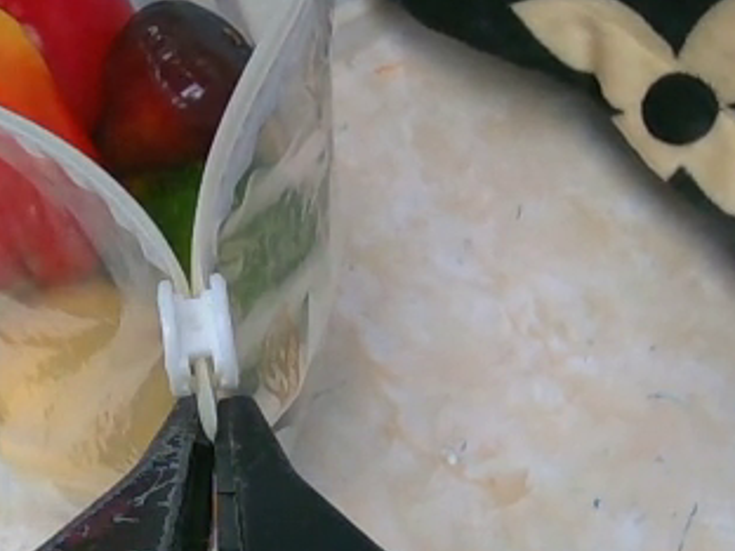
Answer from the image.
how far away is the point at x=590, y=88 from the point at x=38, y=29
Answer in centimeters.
25.4 centimeters.

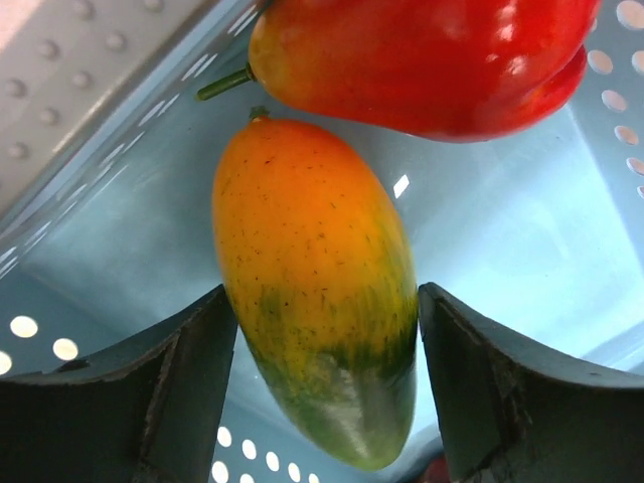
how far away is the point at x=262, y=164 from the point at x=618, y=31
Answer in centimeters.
10.6 centimeters.

